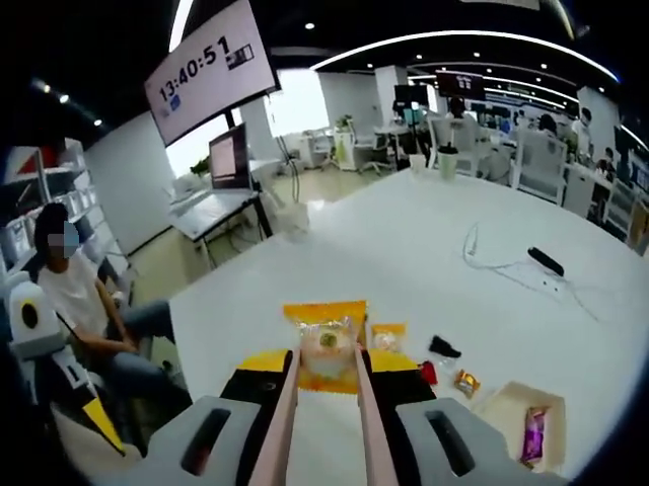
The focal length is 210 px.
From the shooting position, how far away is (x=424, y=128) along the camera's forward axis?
3.13 meters

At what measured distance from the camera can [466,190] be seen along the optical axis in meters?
0.67

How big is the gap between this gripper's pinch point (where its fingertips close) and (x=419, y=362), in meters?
0.20

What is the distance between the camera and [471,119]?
4.273 ft

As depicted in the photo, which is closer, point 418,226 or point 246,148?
point 418,226

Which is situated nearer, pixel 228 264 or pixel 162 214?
pixel 228 264

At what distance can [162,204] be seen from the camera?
3162mm

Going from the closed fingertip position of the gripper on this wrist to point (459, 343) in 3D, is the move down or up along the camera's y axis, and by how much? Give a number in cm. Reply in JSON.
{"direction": "down", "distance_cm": 8.2}

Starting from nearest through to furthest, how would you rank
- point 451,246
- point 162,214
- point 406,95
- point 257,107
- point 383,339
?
point 383,339 < point 451,246 < point 406,95 < point 162,214 < point 257,107

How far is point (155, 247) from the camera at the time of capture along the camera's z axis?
9.738 feet

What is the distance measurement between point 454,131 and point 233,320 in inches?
82.88

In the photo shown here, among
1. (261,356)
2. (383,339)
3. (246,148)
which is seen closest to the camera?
(261,356)

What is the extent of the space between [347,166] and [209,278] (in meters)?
3.67

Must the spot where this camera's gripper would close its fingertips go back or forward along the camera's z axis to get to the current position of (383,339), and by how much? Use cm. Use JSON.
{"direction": "forward", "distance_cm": 15.3}

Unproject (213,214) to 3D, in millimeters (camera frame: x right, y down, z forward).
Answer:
(-376, -122, 625)

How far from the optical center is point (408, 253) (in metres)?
0.45

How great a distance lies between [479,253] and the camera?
1.303ft

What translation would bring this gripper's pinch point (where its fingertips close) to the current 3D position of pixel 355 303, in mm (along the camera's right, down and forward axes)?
(5, -23, 1)

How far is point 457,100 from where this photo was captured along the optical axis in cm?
145.1

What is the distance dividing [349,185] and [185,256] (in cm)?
257.4

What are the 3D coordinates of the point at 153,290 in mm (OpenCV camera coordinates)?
(-2059, 457, 1887)

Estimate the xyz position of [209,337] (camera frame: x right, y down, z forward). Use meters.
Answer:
(-0.233, 0.169, 0.350)

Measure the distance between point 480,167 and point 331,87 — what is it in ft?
15.04

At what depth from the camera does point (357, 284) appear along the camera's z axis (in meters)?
0.41

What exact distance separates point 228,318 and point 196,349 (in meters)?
0.10

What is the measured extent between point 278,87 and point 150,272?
3069 mm

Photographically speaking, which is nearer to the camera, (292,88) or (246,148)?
(246,148)
